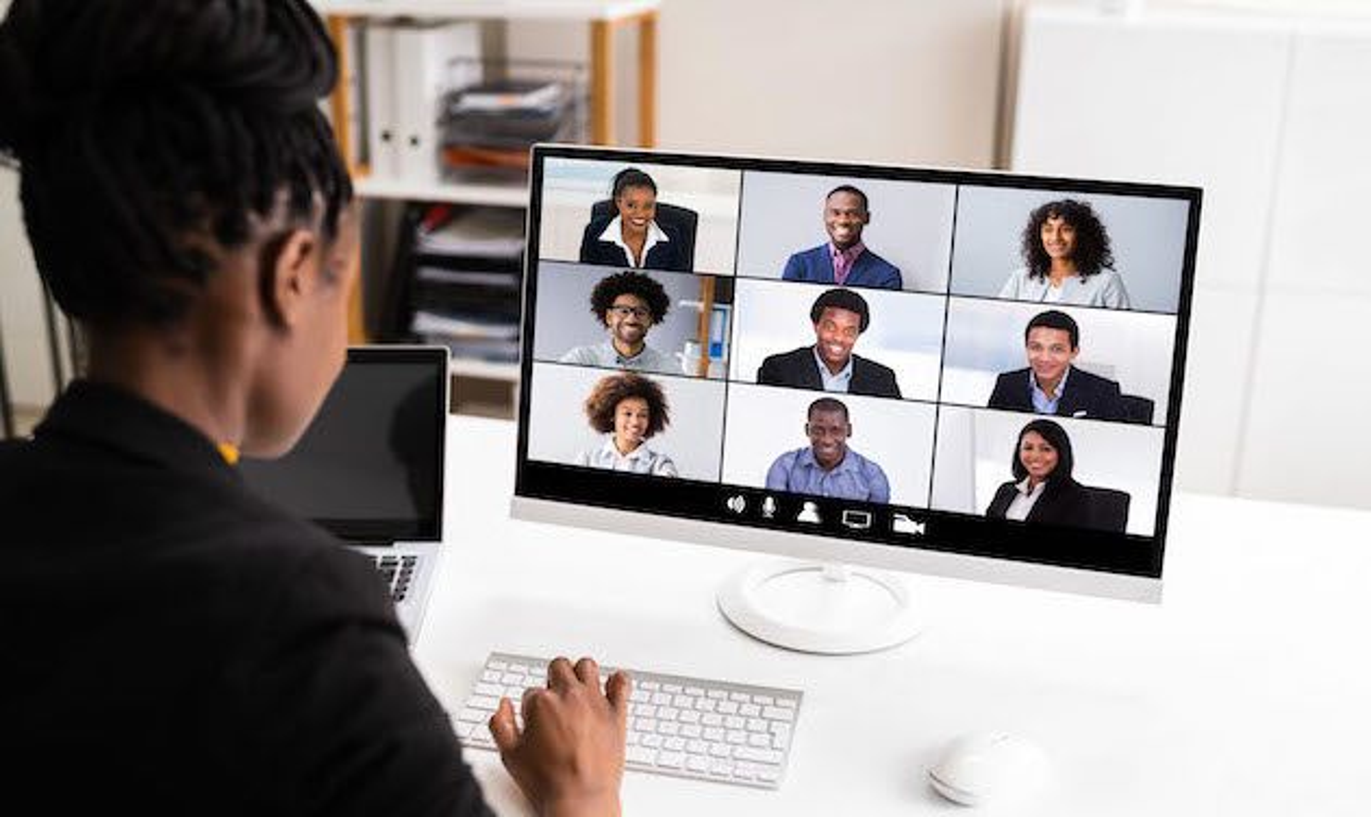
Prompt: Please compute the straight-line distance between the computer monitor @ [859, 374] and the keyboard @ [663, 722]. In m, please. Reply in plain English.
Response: They're about 0.34 m apart.

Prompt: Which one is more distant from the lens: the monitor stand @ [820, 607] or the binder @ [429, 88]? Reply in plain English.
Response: The binder is more distant.

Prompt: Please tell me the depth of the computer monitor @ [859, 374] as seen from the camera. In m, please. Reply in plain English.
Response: Estimated at 1.91 m.

